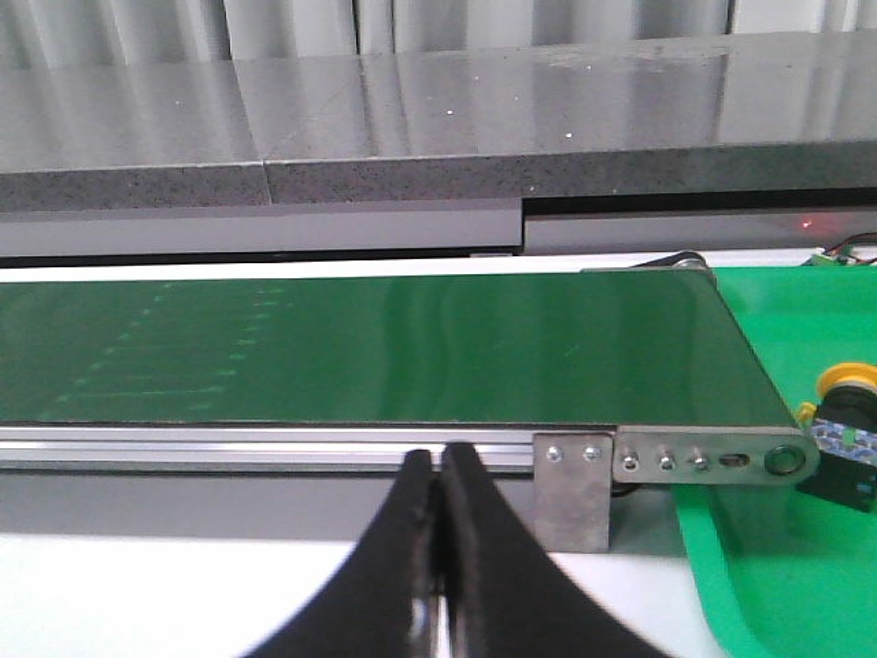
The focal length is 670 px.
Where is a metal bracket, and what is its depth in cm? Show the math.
Pixel: (573, 487)
Endpoints: (533, 492), (610, 492)
Size in the image = 610 - 533 = 77 px
Physical size: about 3.3 cm
Depth = focal length * physical size / size in the image = 670 * 3.3 / 77 = 28.7 cm
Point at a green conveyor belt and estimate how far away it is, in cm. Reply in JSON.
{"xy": [384, 350], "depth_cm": 35.3}
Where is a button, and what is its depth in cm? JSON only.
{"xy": [846, 425], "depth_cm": 33.2}
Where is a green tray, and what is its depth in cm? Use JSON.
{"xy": [809, 576], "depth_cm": 28.8}
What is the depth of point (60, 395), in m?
0.34
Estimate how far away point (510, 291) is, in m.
0.40
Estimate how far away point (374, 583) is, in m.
0.07
